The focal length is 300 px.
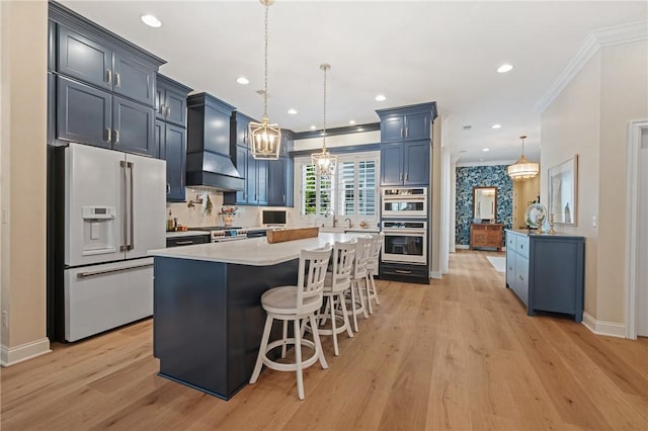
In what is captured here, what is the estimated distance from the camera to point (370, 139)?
20.2 feet

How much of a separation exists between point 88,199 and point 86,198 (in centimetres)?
2

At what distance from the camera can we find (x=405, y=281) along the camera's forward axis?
539cm

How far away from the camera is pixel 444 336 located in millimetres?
3043

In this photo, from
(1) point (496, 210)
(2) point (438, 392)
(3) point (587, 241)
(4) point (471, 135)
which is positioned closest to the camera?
(2) point (438, 392)

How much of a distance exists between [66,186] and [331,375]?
286cm

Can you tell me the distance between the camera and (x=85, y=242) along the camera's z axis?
111 inches

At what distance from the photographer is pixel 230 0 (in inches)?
104

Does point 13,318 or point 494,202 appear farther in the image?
point 494,202

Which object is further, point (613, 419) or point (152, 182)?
point (152, 182)

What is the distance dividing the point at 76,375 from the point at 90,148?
77.5 inches

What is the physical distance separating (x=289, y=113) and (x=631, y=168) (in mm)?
4763

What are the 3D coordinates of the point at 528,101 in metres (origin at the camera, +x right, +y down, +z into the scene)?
(3.35, -1.87, 4.93)

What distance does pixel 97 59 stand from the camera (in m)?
3.08

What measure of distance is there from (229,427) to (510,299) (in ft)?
13.7

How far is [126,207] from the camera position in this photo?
10.2ft

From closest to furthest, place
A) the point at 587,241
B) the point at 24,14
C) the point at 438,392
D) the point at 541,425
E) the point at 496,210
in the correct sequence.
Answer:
the point at 541,425 → the point at 438,392 → the point at 24,14 → the point at 587,241 → the point at 496,210

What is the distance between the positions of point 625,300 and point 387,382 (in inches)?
107

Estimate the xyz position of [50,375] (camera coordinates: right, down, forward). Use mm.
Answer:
(-2040, 1196, 2238)

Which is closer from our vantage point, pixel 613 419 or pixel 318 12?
pixel 613 419

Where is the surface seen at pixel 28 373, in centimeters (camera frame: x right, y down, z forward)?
(-222, 119, 226)

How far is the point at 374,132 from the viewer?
6.15 m

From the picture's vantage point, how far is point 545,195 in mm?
4785
